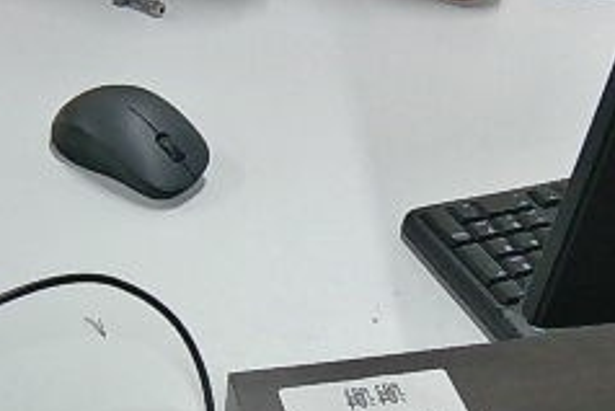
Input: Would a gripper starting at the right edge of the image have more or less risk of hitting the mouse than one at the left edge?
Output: Less.
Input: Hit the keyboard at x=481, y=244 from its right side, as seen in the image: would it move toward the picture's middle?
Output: Yes.
